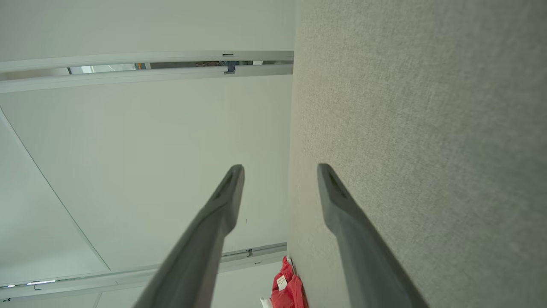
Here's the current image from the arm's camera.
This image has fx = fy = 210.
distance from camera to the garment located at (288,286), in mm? About 493 millimeters
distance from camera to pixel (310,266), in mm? About 392 millimeters
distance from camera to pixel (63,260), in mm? About 1008 millimeters
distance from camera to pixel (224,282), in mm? About 1038 millimeters
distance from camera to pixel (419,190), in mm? About 140 millimeters
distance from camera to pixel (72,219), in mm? About 901 millimeters
